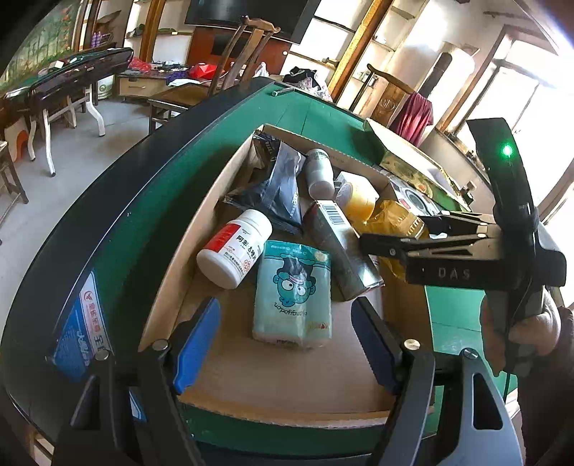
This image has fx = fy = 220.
estimated depth of the open cardboard box at (187,251) (meters) = 0.131
red-labelled pill bottle position in the image = (233,247)
teal tissue pack in view = yes
